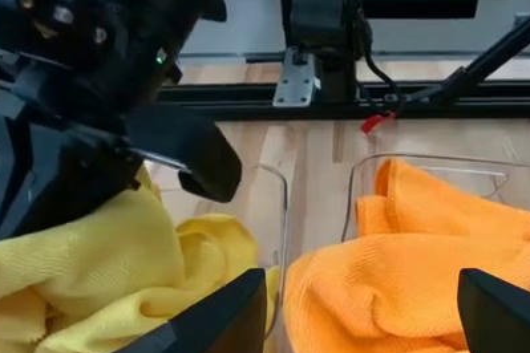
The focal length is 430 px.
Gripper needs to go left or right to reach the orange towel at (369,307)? Right.
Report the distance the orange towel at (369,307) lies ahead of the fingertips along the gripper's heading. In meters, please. 0.107 m.
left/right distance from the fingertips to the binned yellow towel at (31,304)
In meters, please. Left by 0.167 m.
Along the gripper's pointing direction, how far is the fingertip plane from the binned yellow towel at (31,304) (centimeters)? 9.8 cm.
